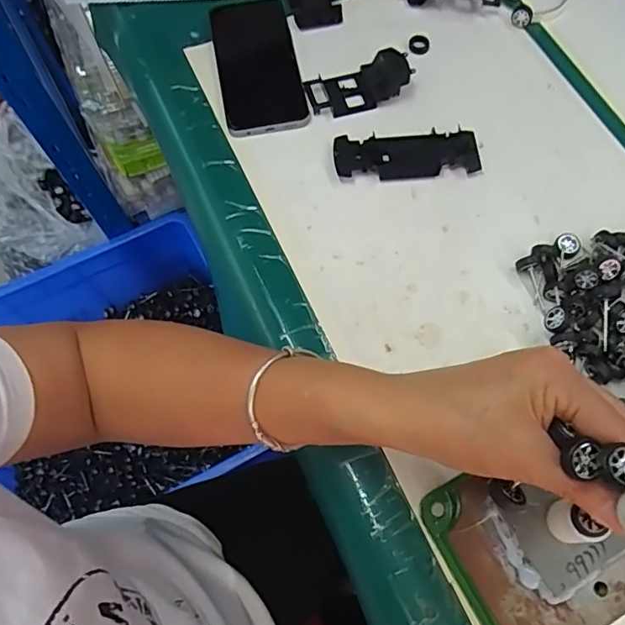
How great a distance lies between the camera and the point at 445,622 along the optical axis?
1.021 ft

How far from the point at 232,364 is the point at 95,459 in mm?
900

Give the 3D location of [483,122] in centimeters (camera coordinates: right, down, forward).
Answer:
(15.7, -17.2, 48.1)

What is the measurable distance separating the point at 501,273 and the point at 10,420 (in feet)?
1.137

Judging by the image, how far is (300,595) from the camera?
22.20 inches

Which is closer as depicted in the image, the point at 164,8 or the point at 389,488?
the point at 389,488

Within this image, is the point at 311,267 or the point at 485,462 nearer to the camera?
the point at 485,462

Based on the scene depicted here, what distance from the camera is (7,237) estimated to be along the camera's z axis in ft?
3.586

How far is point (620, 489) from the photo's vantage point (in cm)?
22.2

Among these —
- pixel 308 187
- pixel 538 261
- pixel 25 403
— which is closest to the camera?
pixel 25 403

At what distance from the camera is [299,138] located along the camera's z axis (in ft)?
1.598

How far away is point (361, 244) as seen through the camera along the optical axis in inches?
16.94

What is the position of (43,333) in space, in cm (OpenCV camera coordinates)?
(-15.6, 1.3, 31.9)

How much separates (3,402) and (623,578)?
0.354 m

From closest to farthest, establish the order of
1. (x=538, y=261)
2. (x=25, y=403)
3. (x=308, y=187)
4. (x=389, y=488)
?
1. (x=25, y=403)
2. (x=389, y=488)
3. (x=538, y=261)
4. (x=308, y=187)

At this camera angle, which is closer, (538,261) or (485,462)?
(485,462)

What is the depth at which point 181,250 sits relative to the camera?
104.7cm

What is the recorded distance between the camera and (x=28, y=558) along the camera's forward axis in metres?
0.230

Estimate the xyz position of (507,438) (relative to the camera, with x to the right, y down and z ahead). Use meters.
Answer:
(0.091, 0.058, 0.233)

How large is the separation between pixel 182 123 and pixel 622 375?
1.405 feet

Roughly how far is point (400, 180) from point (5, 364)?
0.325m

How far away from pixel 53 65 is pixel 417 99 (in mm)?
929

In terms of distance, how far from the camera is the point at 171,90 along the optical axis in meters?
0.533
